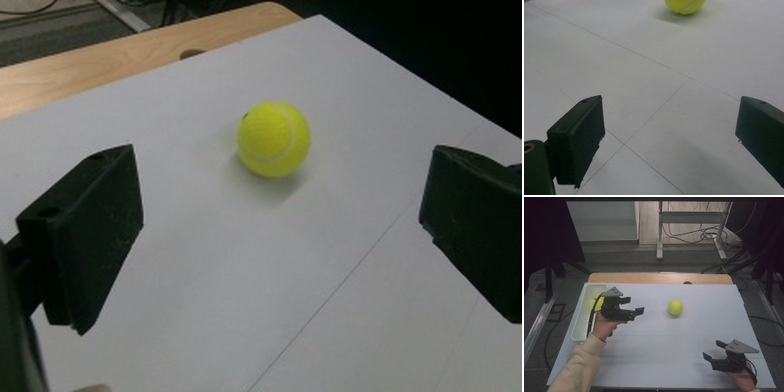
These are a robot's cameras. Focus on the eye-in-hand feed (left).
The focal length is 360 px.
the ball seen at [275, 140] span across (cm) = 6.2
